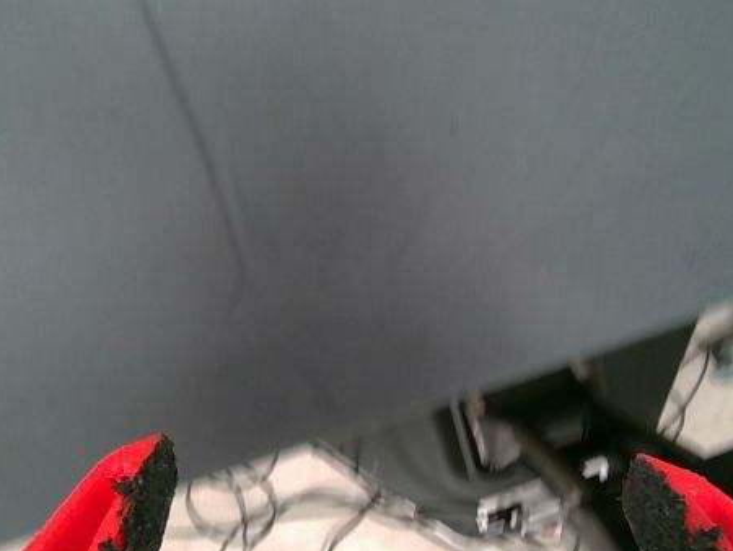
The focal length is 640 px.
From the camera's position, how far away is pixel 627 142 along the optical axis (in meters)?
0.19

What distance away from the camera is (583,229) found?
0.659ft

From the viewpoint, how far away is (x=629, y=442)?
685 millimetres

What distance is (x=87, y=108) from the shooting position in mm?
163

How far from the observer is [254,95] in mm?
169

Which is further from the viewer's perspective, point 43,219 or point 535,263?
point 535,263

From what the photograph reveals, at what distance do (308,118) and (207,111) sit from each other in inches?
1.05

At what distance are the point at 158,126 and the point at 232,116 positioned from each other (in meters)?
0.02

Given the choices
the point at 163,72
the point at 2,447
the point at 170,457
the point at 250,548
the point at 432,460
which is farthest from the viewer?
the point at 250,548

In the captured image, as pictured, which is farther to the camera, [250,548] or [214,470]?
[250,548]

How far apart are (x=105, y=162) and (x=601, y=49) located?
0.14m

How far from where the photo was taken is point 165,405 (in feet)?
0.64

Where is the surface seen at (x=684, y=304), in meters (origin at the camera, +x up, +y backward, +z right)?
(-0.010, -0.217, 0.107)

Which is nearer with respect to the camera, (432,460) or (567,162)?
(567,162)

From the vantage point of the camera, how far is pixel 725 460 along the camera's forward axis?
50.8 cm

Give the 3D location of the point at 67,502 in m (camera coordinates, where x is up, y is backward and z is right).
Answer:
(-0.027, -0.073, -0.036)

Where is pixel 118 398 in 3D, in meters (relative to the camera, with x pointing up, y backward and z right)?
(-0.038, -0.190, -0.077)

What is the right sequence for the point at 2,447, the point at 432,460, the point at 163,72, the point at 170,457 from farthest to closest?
1. the point at 432,460
2. the point at 2,447
3. the point at 163,72
4. the point at 170,457

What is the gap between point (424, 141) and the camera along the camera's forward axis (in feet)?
0.60

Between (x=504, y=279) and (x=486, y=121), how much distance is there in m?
0.05

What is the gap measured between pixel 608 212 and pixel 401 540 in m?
1.20

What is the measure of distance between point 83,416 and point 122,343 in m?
0.03

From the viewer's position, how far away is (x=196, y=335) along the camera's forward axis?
0.618 feet
